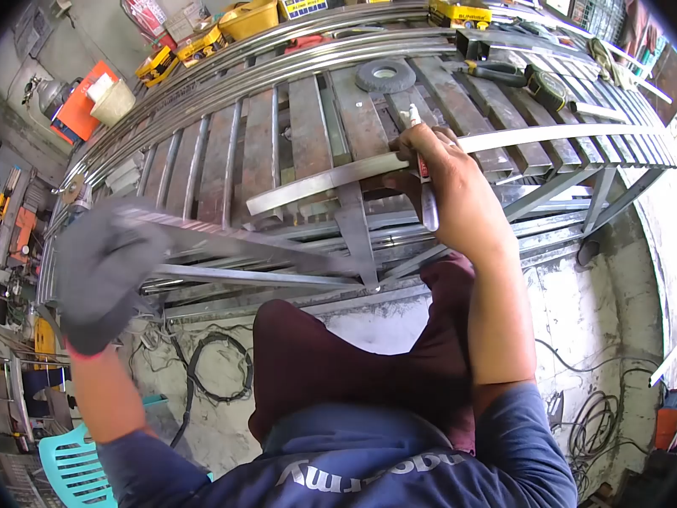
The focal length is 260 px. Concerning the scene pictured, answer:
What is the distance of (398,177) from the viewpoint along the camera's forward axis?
0.865 feet

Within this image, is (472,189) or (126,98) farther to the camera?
(126,98)

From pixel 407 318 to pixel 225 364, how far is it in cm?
89.8

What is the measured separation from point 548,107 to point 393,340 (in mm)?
1007

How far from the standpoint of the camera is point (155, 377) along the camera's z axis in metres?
1.19

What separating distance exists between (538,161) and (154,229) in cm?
42.5

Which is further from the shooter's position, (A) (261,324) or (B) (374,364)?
(A) (261,324)

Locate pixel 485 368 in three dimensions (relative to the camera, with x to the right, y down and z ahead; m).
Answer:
(0.203, 0.155, 0.292)

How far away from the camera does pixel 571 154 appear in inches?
9.95

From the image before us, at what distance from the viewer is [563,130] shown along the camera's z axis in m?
0.26

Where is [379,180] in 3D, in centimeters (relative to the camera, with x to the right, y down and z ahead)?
(4.5, -8.0, 27.4)

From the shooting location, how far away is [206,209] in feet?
1.06

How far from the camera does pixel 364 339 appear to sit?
1069mm

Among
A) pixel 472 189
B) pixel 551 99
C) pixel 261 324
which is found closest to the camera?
pixel 472 189

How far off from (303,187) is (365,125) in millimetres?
124

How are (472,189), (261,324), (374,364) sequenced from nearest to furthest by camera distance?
(472,189) < (374,364) < (261,324)

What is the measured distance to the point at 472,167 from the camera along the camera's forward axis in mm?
209

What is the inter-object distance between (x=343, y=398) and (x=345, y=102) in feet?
1.73

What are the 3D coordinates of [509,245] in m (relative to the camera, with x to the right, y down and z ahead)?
(0.179, -0.010, 0.229)

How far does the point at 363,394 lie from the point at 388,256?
22.91 inches

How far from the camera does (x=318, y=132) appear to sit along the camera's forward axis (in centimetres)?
32.7

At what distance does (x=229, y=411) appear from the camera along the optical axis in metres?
1.04
